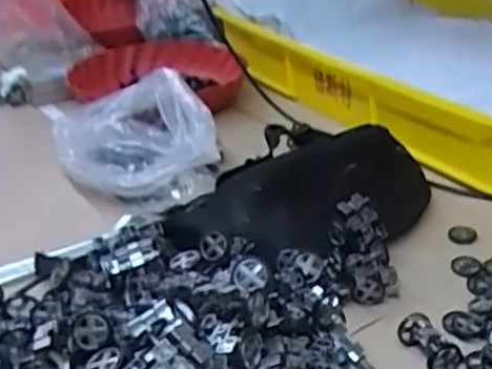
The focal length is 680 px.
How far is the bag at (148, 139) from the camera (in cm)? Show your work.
Opposite edges: (70, 179), (211, 113)
Actual size ≈ 17.6 cm
Size in the image = sqrt((211 - 70)^2 + (179 - 113)^2) = 156 px
Distance = focal length * actual size / size in the image = 680 * 17.6 / 156 = 76.7 cm
